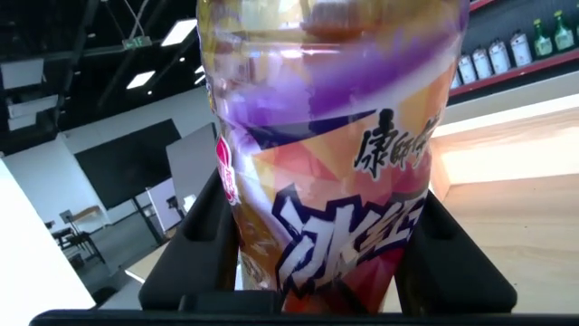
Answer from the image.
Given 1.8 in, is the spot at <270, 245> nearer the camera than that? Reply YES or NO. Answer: NO
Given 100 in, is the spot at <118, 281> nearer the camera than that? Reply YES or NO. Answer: NO
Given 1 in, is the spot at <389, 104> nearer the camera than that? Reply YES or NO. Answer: NO
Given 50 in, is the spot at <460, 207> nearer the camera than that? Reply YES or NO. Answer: YES
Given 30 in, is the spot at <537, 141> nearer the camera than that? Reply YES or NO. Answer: YES
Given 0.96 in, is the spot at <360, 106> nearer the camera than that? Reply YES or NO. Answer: NO
